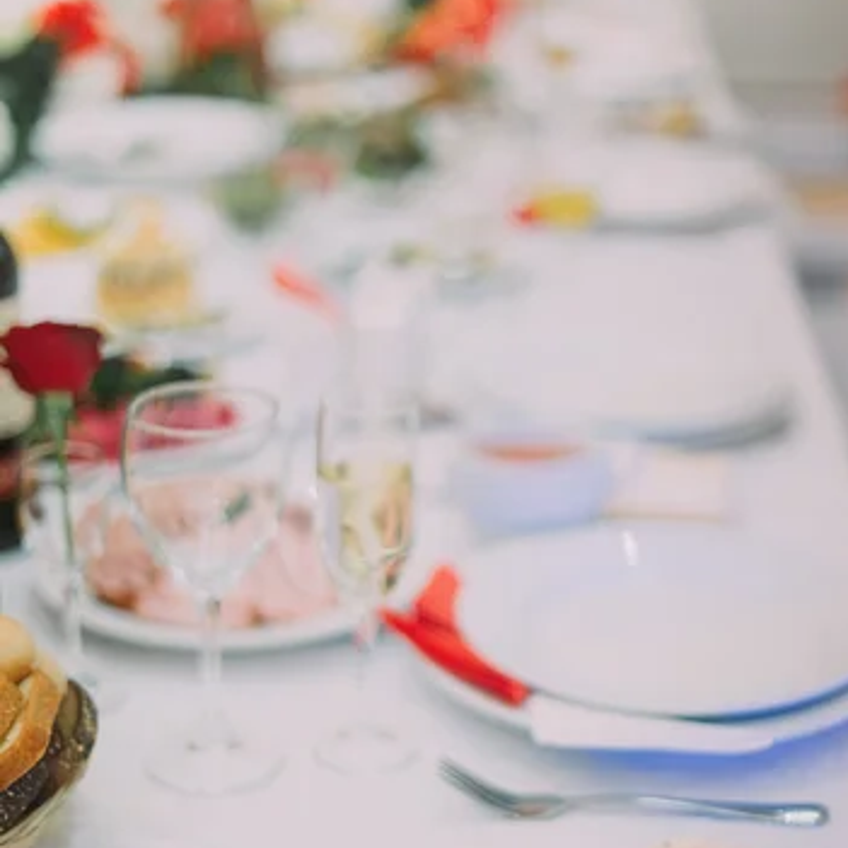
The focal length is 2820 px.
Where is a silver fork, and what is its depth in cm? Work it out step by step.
Position in the image: (634, 803)
Edges: (440, 774), (827, 817)
Size in pixels = √((827 − 440)² + (817 − 774)²) = 389 px
Real size ≈ 19.2 cm
Distance = focal length × real size / size in pixels = 2820 × 19.2 / 389 = 139.2 cm
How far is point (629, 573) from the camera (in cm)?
163.2
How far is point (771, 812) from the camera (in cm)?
138.6
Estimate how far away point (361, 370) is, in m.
1.848
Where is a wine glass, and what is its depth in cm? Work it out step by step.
Position in the image: (208, 549)
Edges: (194, 380), (213, 796)
Size in pixels = √((213 − 194)² + (796 − 380)²) = 416 px
Real size ≈ 20.7 cm
Distance = focal length × real size / size in pixels = 2820 × 20.7 / 416 = 140.3 cm
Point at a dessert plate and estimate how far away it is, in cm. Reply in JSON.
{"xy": [672, 619], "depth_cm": 159.7}
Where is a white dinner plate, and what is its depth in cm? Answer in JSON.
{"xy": [769, 725], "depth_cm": 144.1}
